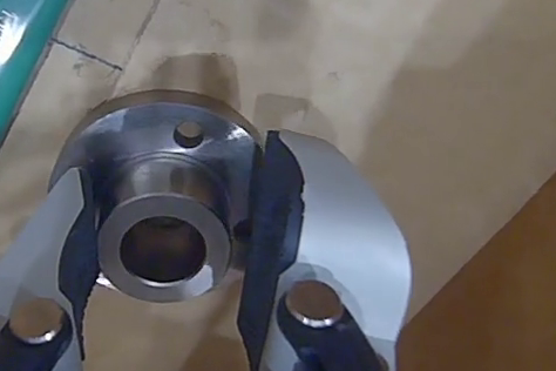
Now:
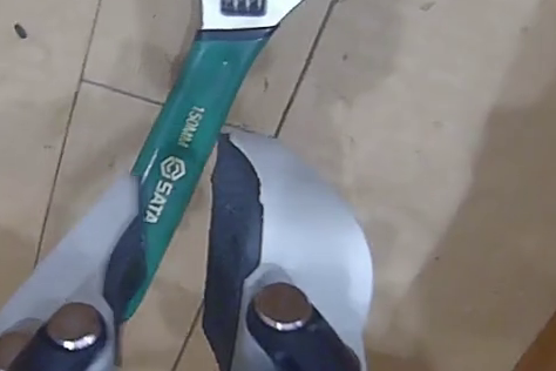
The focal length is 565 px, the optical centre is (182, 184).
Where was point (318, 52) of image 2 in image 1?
out of view
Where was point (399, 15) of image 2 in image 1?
out of view
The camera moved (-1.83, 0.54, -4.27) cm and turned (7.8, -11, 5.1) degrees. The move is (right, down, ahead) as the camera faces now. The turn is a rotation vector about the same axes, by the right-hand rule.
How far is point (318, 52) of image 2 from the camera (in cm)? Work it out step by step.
Same point in image 1: out of view, so can't triangulate
Depth by eye: about 15.7 cm
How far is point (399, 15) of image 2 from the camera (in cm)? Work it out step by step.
Same point in image 1: out of view, so can't triangulate
Depth by eye: about 15.1 cm
